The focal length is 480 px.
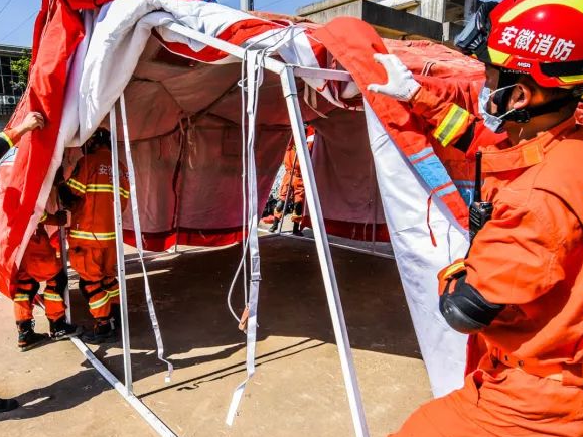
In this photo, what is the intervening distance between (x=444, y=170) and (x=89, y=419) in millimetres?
2679

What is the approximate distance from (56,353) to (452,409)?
3.57 metres

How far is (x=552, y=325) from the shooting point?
4.78 feet

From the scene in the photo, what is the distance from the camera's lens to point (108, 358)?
393 centimetres

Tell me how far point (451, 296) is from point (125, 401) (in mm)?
2628

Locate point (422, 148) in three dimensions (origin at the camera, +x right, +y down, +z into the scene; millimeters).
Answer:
(543, -293, 2161)

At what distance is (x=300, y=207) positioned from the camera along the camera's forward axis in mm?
9089

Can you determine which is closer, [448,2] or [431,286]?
[431,286]

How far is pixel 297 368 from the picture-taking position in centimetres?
393

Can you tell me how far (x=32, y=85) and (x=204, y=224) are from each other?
4.08 m

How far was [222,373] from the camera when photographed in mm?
3781

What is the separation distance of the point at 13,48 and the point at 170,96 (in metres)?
24.8

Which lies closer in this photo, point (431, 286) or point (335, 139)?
point (431, 286)

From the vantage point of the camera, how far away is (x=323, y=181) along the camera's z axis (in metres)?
7.67

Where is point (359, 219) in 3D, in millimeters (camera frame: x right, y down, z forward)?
(1014, 22, 7643)

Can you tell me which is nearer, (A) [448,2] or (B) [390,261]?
(B) [390,261]

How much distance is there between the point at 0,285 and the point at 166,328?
1.57m

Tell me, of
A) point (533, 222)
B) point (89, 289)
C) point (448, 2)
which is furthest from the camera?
point (448, 2)

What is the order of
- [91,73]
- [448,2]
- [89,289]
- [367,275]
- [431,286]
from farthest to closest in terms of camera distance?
[448,2], [367,275], [89,289], [91,73], [431,286]

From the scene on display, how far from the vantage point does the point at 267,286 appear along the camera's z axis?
19.9 ft

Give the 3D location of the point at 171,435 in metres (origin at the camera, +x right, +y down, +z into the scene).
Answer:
(-0.74, 1.34, 2.86)

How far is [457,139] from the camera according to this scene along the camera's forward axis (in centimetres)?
225

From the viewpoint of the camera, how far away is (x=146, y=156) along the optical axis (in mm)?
6216
